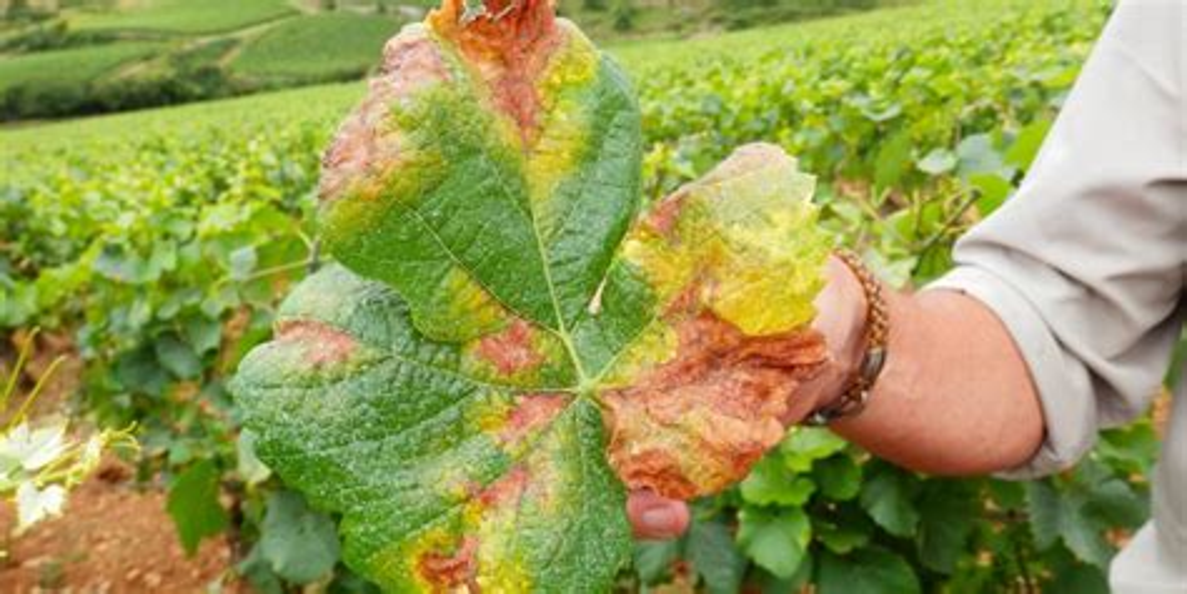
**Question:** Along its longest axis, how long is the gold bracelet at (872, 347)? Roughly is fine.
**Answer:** Approximately 3 inches.

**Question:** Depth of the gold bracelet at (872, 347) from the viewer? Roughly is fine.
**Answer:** Approximately 34 inches.

